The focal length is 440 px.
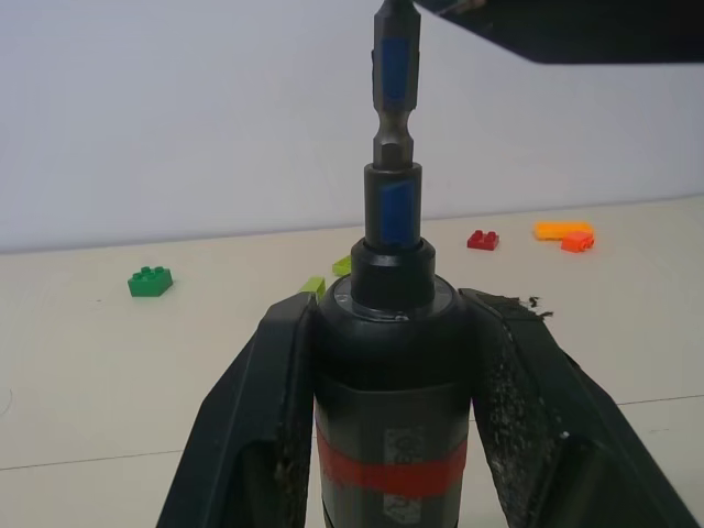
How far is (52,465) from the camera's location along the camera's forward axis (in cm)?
27.7

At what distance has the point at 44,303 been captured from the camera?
0.485 m

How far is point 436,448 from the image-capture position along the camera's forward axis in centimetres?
8.3

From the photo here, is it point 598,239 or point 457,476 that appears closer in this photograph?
point 457,476

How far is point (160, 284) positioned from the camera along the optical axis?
1.581ft

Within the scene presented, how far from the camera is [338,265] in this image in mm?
494

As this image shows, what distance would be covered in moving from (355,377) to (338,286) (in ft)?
0.069

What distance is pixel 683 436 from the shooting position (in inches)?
10.75

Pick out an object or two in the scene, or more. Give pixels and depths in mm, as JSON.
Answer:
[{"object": "electric screwdriver", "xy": [391, 430], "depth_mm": 80}]

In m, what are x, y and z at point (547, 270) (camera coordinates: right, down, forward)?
(0.222, 0.006, 0.494)

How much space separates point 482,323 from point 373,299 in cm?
2.1

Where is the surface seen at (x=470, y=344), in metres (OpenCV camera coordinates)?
(0.022, 0.015, 0.083)

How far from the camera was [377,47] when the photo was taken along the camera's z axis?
0.243 feet

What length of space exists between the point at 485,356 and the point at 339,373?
0.089 feet

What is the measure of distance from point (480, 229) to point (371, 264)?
555mm

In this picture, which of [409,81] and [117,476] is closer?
[409,81]

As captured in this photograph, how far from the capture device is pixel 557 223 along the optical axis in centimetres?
55.6

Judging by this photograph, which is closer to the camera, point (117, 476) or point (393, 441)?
point (393, 441)
